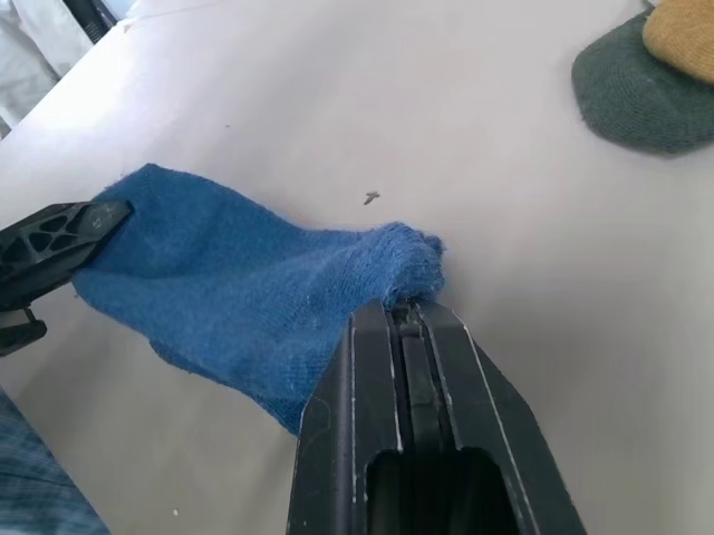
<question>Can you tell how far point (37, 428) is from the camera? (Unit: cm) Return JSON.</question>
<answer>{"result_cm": 23.0}</answer>
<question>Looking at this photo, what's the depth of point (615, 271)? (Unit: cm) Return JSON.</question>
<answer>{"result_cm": 14.6}</answer>
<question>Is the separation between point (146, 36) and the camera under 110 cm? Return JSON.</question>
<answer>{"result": true}</answer>
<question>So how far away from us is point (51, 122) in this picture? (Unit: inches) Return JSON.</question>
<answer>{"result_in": 19.4}</answer>
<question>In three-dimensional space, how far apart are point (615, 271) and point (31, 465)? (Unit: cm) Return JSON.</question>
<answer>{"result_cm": 26.4}</answer>
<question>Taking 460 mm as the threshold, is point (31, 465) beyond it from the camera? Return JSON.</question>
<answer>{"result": false}</answer>
